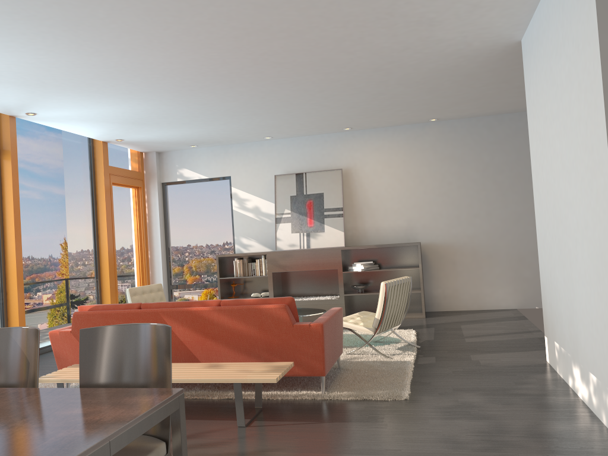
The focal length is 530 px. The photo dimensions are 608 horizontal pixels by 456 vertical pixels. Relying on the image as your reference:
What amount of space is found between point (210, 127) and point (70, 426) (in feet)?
21.9

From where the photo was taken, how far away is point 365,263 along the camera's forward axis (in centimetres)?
843

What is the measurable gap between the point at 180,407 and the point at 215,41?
3.48 metres

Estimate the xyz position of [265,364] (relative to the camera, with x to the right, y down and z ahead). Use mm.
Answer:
(-307, 1115, 4151)

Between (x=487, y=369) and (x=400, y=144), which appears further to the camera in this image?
(x=400, y=144)

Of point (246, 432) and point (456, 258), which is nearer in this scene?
point (246, 432)

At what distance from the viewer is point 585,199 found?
3.47 m

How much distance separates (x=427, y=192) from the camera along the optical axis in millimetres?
8784

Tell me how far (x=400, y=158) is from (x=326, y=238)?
1849 millimetres

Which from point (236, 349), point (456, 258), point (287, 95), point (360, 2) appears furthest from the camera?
point (456, 258)

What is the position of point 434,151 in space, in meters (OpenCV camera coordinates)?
(2.17, -1.20, 8.77)

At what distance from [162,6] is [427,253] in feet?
20.0

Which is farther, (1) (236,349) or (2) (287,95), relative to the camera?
(2) (287,95)

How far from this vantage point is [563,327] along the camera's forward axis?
4.32m

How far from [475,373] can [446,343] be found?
138 cm

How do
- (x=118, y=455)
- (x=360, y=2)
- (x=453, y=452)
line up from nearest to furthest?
(x=118, y=455) < (x=453, y=452) < (x=360, y=2)

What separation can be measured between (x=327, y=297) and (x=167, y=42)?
4.97m

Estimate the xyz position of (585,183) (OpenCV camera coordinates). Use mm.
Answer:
(1838, -262, 3434)

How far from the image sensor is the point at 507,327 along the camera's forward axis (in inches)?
273

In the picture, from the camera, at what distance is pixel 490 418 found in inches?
144

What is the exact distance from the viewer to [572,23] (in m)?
3.48

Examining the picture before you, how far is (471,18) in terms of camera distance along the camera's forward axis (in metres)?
4.58

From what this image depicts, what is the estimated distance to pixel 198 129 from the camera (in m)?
8.18
